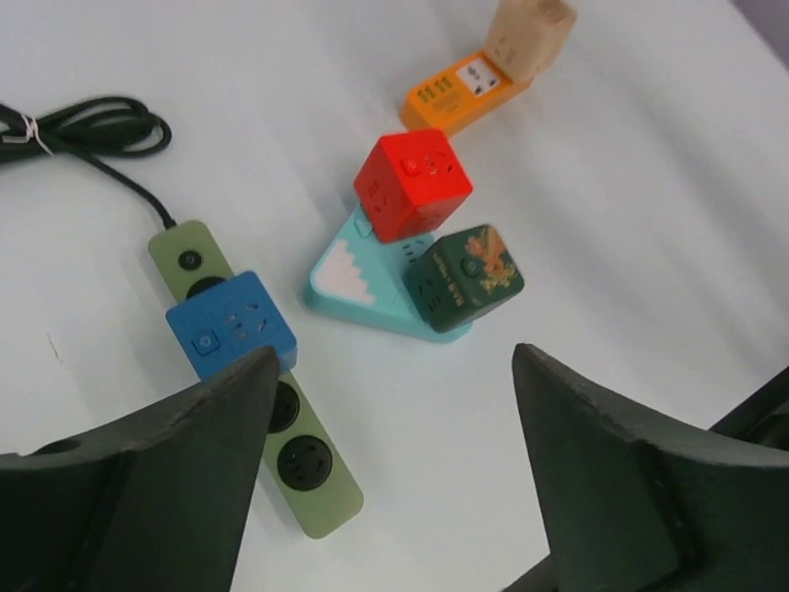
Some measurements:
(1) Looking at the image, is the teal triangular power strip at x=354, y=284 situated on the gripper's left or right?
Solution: left
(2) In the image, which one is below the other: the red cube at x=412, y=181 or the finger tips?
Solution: the finger tips
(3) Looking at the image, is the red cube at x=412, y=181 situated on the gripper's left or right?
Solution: right
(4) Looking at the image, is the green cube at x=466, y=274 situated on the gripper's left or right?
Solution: right
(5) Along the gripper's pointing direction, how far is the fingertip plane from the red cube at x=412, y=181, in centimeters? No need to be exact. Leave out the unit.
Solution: 20
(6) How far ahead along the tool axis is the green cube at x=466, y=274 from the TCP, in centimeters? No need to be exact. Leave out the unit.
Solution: 14
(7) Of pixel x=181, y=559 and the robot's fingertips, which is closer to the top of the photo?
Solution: the robot's fingertips
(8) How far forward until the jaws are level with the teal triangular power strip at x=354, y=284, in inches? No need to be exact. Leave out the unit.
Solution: 6
